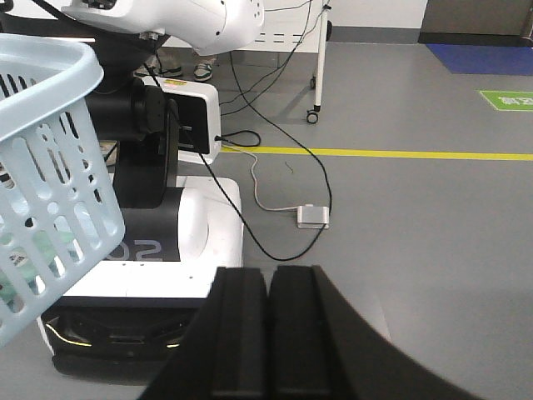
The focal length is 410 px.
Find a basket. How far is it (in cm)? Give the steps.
Position in the image: (62, 224)
Edges: (62, 41), (62, 294)
Span in pixels = 294 − 41 = 253 px
True span ≈ 19.3 cm
Distance = focal length × true span ÷ span in pixels = 410 × 19.3 ÷ 253 = 31.3 cm
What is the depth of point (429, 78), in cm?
267.6
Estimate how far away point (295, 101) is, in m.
2.314
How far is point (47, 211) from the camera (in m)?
0.286
